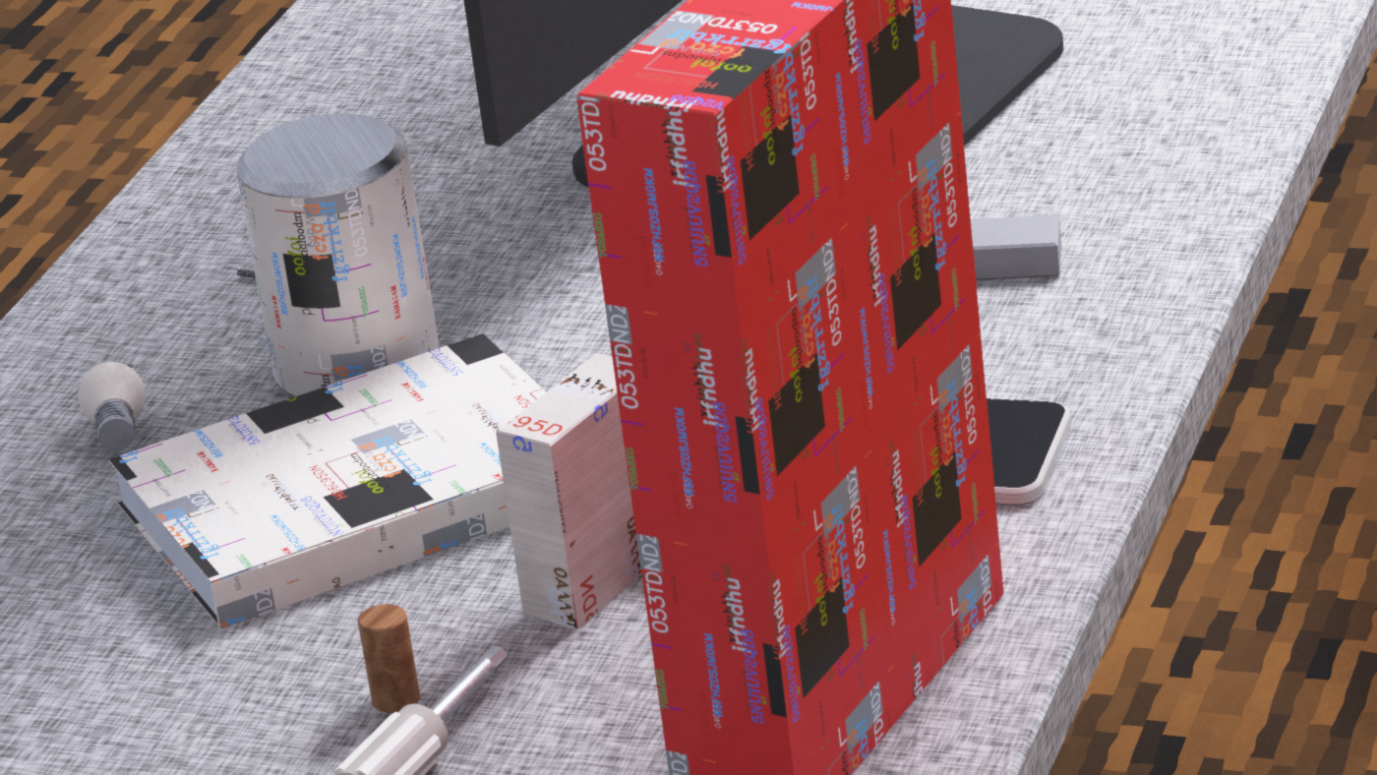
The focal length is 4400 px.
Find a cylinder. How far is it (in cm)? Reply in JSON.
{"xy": [389, 657], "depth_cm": 169.0}
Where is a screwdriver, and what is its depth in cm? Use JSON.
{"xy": [418, 728], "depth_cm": 165.3}
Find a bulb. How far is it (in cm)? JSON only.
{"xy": [112, 402], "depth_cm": 189.8}
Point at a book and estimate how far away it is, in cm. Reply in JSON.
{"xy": [330, 481], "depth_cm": 181.9}
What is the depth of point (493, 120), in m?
1.867
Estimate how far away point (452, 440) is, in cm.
183.7
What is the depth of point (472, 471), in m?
1.813
